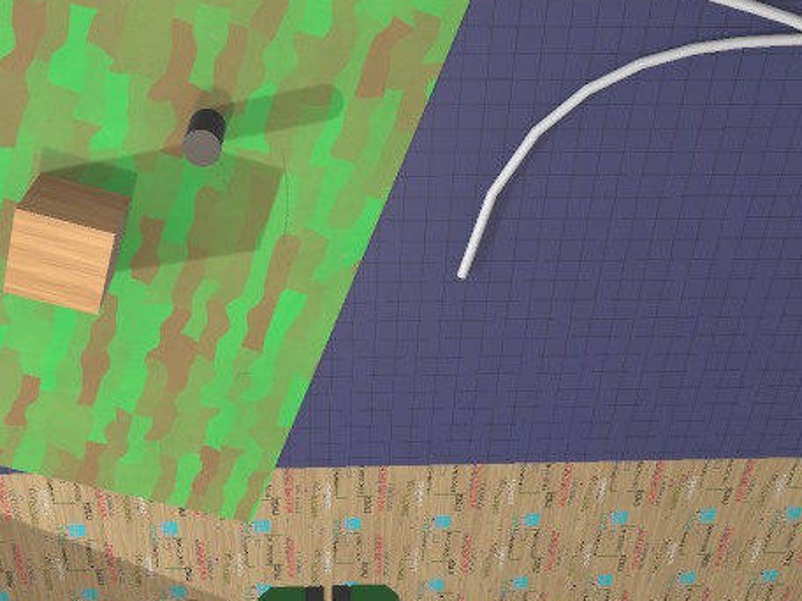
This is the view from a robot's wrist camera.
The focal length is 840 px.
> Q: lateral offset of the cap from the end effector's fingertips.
Left by 4.5 cm.
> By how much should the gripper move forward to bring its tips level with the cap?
25.5 cm.
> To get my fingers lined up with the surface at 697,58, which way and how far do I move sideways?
Right by 16.2 cm.
